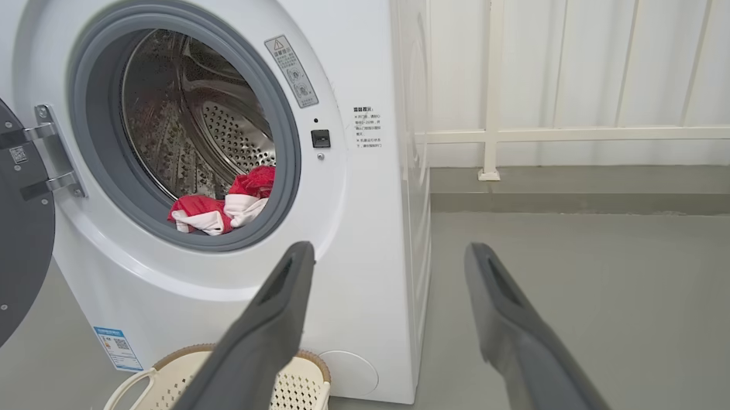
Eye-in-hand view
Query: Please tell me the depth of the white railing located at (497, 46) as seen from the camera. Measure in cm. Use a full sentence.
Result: The white railing located at (497, 46) is at a depth of 121.5cm.
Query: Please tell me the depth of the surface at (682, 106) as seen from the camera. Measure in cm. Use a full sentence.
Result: The surface at (682, 106) is at a depth of 119.2cm.
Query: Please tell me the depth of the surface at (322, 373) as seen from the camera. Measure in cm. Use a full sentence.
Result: The surface at (322, 373) is at a depth of 54.9cm.
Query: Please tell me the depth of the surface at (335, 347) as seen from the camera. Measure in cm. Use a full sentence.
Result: The surface at (335, 347) is at a depth of 59.2cm.
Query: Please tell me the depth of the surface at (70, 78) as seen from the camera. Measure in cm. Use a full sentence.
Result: The surface at (70, 78) is at a depth of 51.5cm.
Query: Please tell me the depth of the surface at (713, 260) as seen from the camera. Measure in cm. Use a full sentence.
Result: The surface at (713, 260) is at a depth of 91.8cm.
